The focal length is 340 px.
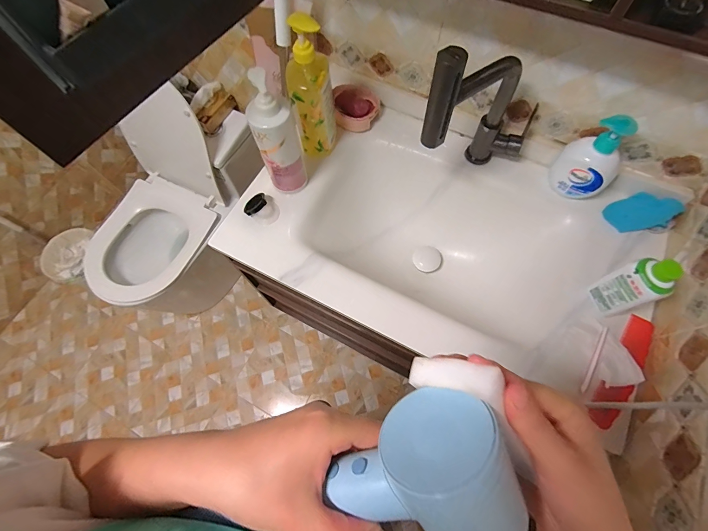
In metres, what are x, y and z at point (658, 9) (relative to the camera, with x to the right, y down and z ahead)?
(0.356, -0.299, 0.393)

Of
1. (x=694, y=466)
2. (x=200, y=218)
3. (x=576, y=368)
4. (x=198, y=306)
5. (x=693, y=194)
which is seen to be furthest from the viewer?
(x=198, y=306)

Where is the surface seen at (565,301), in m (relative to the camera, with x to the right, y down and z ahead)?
(0.418, 0.070, 0.665)

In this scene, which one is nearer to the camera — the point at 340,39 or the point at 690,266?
the point at 690,266

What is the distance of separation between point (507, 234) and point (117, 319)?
5.213 ft

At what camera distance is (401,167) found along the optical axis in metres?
0.759

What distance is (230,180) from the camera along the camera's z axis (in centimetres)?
114.4

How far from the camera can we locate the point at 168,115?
3.392ft

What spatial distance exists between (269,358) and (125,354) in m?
0.610

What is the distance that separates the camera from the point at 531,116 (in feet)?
2.125

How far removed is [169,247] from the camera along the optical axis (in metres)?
1.282

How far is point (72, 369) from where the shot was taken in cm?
138.8

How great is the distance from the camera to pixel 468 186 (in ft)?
2.470

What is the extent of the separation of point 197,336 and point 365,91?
3.961ft

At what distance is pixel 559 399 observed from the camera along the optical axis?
219 millimetres

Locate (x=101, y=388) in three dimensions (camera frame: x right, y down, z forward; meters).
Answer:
(-1.018, 0.497, 1.359)

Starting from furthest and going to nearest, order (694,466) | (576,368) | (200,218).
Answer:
(200,218), (576,368), (694,466)

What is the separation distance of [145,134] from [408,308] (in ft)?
3.401

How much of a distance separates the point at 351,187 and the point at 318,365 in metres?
0.845

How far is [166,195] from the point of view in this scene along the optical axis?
1.257 metres

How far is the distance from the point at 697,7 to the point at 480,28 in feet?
0.919

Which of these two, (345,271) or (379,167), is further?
(379,167)

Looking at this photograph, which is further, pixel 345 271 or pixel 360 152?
pixel 360 152
